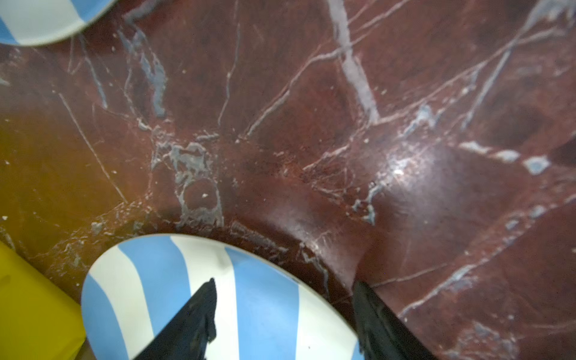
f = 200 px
<question>depth of the surface at (382, 294)
I need it in inches. Leave out the unit.</question>
<answer>4</answer>
<question>Which of the two, the surface at (355, 86) or the surface at (397, 289), is further from the camera?</question>
<answer>surface at (397, 289)</answer>
<question>what is distance between the surface at (390, 166) and the surface at (397, 289)
I need it in inches. Leave out the unit.</question>
<answer>2</answer>
<question>Range to the surface at (487, 208)? I need it in inches. Leave out the unit.</question>
<answer>3</answer>
<question>The surface at (390, 166) is less than 7 inches from camera, true? Write 1 for yes and 0 for no.</question>
<answer>1</answer>
<question>What is the distance between the surface at (487, 208) and the surface at (382, 294), measured point to point? I need it in inches. Leave out the unit.</question>
<answer>2</answer>
<question>What is the depth value of the surface at (227, 181)? I need it in inches. Leave out the unit.</question>
<answer>4</answer>
